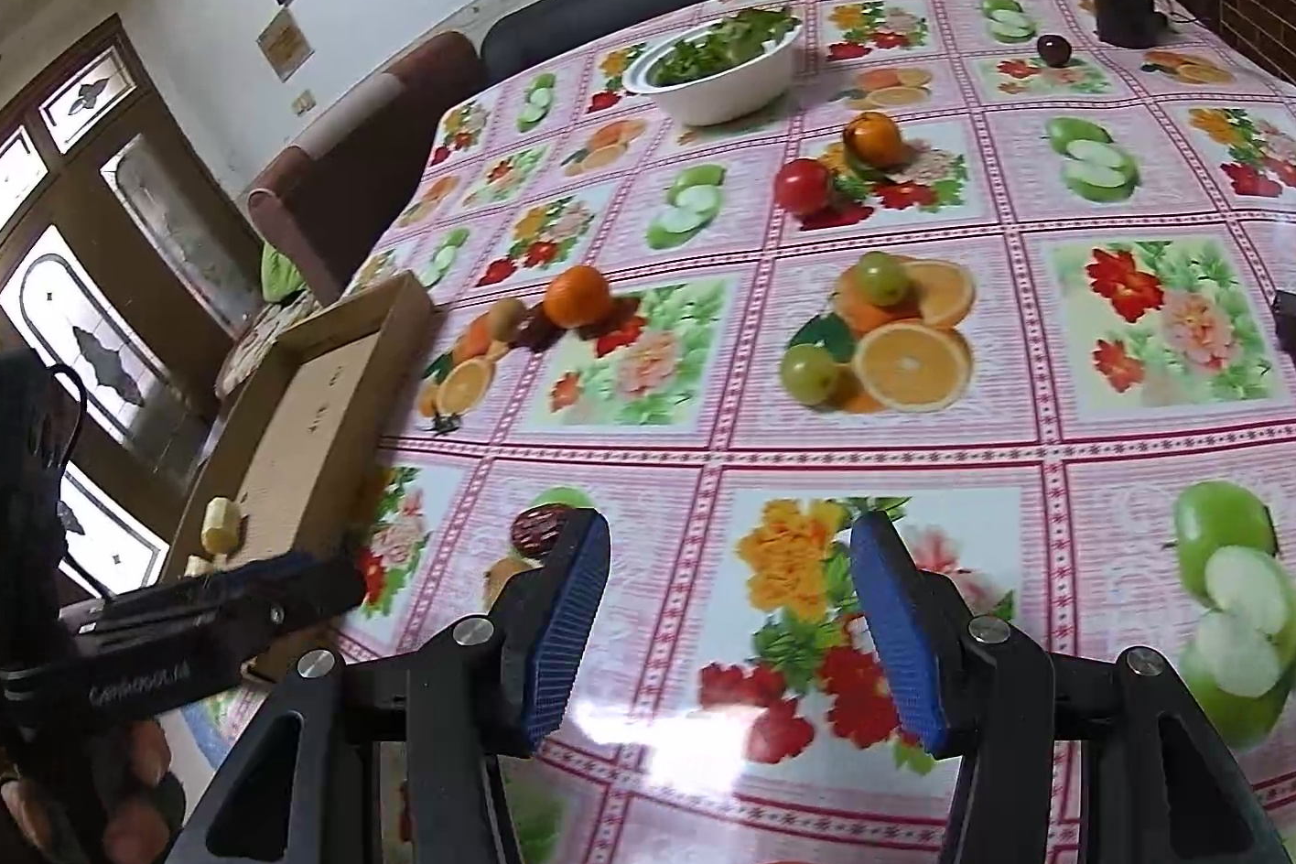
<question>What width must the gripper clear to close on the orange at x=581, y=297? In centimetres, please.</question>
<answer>3.7</answer>
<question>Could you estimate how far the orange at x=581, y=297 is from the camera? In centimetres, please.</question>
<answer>27.8</answer>
